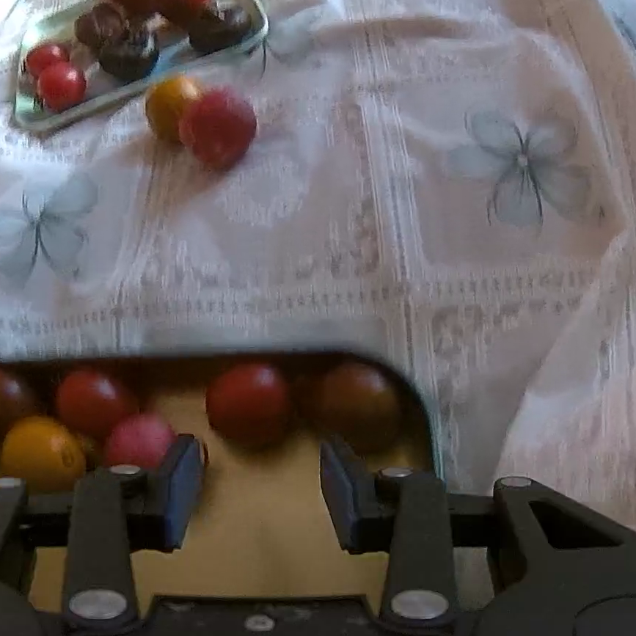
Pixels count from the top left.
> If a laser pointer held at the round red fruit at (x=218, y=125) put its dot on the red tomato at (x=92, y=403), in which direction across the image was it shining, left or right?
Left.
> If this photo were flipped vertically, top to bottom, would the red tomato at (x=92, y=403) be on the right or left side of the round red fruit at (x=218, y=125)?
Left.
